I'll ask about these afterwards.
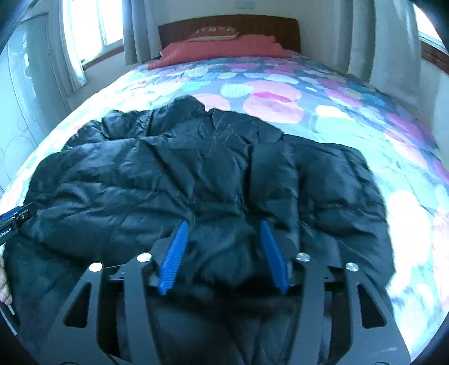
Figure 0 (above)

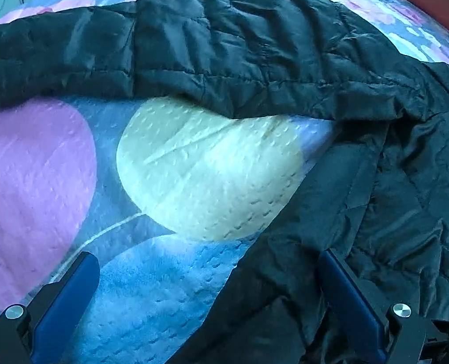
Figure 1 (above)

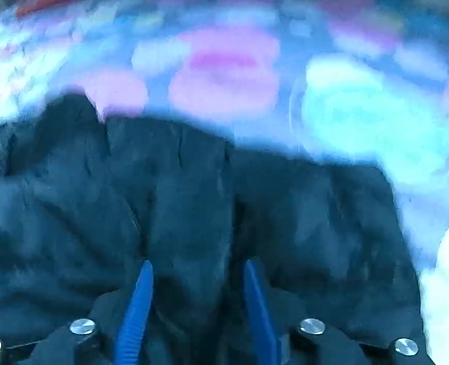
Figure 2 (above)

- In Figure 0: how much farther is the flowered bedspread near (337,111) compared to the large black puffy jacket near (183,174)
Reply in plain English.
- About 14.1 cm.
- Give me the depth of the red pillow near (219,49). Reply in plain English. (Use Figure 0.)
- 86.4 cm.
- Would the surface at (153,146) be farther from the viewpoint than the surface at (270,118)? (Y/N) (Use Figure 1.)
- N
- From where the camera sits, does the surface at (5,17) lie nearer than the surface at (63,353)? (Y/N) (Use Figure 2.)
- N
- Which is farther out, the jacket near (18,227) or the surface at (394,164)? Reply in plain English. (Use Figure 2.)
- The surface at (394,164) is further.
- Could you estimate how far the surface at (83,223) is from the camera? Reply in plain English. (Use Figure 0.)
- Close to 10.5 cm.
